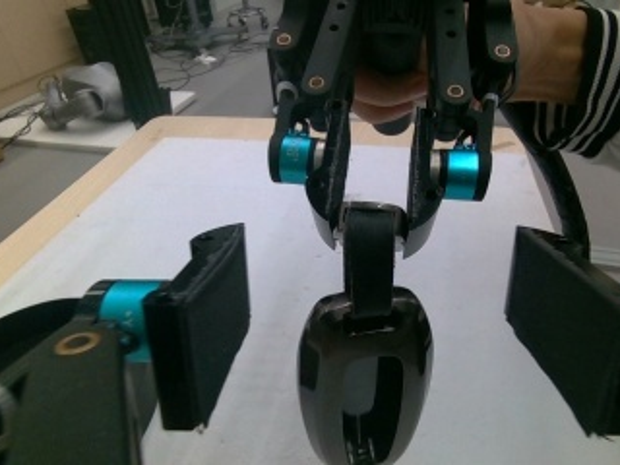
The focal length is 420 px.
* **lens-to-pixel (x=142, y=320) distance (cm):** 7.5
* **lens-to-pixel (x=609, y=396) distance (cm):** 7.0
* **lens-to-pixel (x=564, y=142) distance (cm):** 24.9
* **lens-to-pixel (x=117, y=231) distance (cm):** 45.4
* **lens-to-pixel (x=349, y=279) distance (cm):** 10.5
* **lens-to-pixel (x=167, y=22) distance (cm):** 340.5
* **viewer distance to pixel (x=6, y=142) (cm):** 217.6
* **d(pixel (x=142, y=320), pixel (x=6, y=142)) (cm):** 260.6
